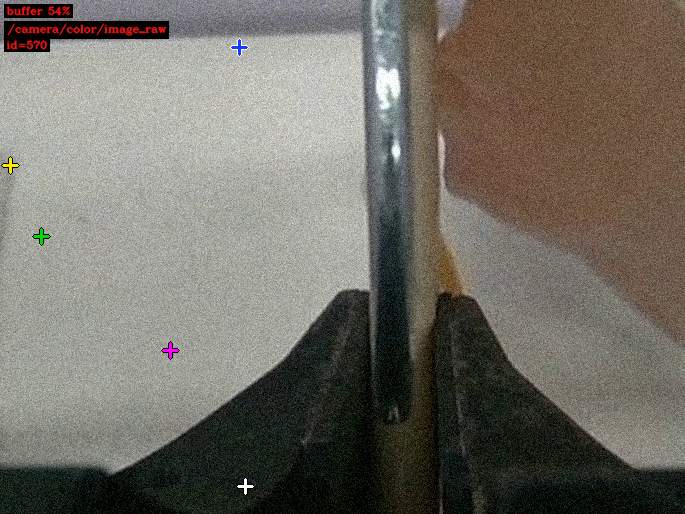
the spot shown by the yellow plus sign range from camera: 584 mm
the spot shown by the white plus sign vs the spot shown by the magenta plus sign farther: the spot shown by the magenta plus sign
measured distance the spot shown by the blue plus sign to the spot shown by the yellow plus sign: 167 mm
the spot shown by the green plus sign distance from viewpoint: 563 mm
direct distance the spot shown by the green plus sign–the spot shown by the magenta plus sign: 114 mm
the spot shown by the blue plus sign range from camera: 605 mm
